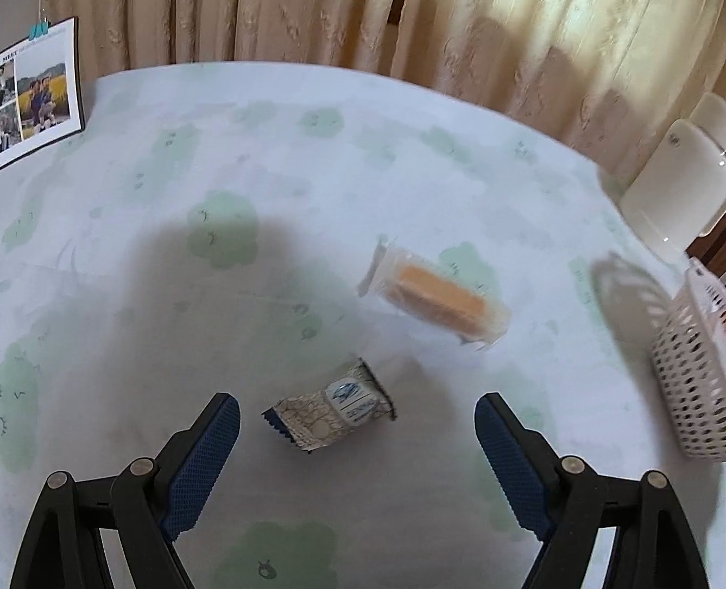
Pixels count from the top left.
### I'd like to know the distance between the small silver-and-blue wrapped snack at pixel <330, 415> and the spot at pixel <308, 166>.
185 mm.

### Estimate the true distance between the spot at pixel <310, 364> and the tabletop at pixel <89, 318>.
122 mm.

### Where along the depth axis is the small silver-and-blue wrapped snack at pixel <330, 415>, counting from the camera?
120 mm.

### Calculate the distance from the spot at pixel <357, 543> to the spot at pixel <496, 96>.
932 mm.

